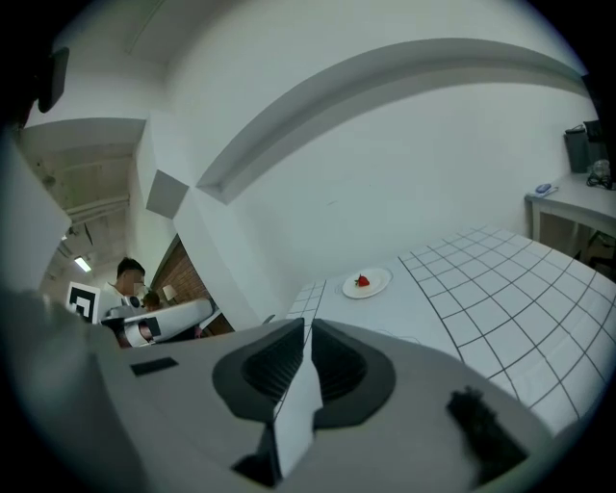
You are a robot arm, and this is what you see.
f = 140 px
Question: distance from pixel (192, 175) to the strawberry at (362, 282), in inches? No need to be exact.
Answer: They're about 39 inches apart.

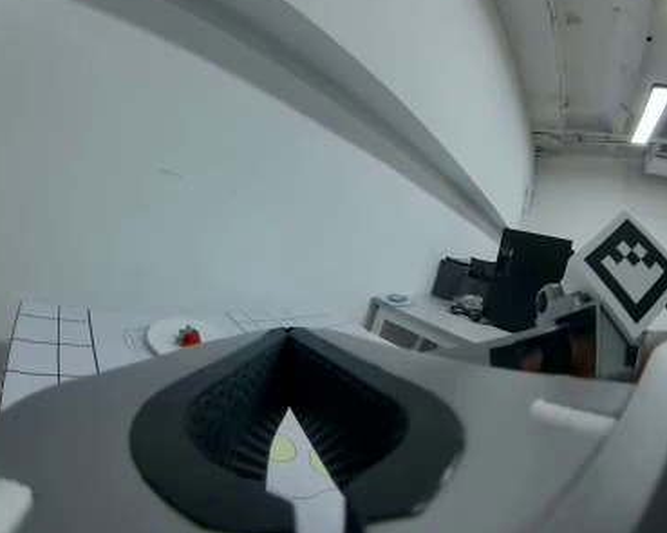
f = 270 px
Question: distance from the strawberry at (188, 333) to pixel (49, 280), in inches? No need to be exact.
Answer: They're about 13 inches apart.

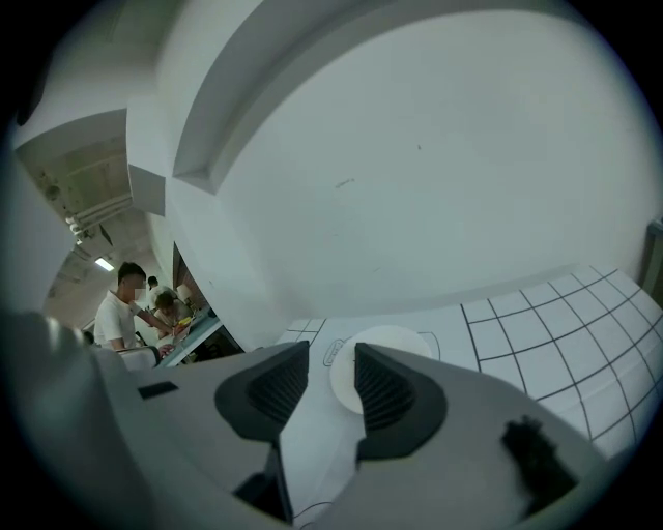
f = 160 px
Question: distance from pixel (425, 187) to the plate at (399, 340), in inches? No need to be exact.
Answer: They're about 11 inches apart.

